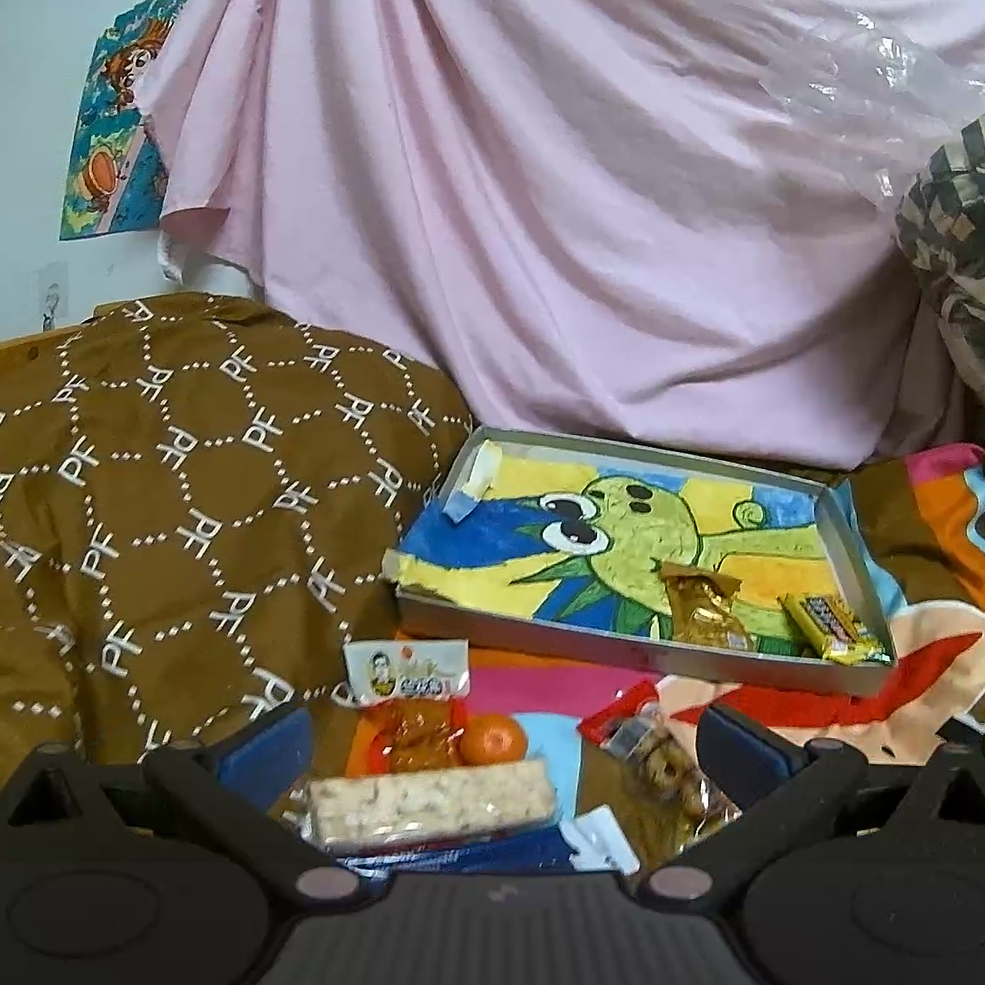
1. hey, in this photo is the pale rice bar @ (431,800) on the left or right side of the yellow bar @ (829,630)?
left
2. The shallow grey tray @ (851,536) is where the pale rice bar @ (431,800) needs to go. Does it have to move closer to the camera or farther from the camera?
farther
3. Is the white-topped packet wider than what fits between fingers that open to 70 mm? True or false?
false
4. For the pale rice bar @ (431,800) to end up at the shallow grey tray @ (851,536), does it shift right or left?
right
